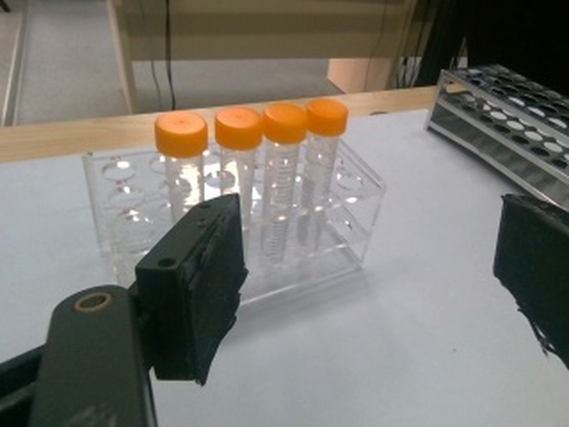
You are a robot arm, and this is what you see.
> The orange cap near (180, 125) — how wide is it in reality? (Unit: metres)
0.020 m
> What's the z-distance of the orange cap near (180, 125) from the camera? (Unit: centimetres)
15.6 cm
